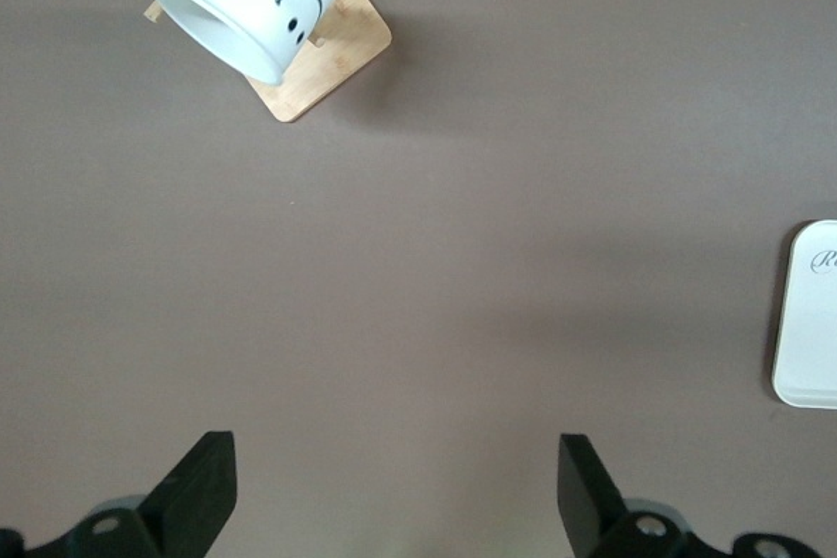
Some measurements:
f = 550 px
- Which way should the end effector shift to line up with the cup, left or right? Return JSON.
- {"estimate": "left"}
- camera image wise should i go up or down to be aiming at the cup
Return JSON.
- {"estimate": "up"}
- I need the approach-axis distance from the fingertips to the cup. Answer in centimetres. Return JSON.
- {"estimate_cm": 18.7}
